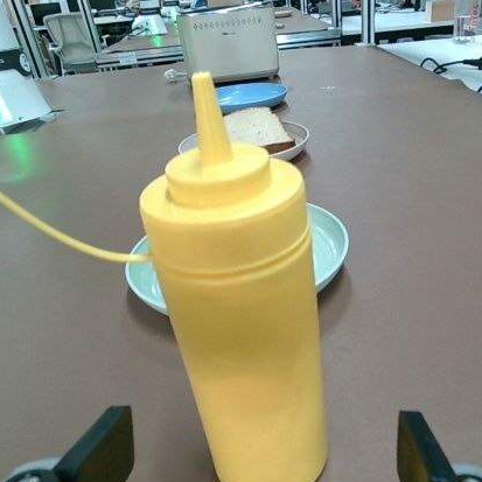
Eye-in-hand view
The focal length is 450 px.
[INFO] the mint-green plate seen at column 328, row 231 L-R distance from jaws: Right 42 millimetres.
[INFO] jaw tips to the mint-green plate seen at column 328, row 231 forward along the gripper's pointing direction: 280 millimetres.
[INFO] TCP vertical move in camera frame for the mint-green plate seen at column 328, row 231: Up.
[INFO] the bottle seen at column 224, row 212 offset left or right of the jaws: Left 14 millimetres.
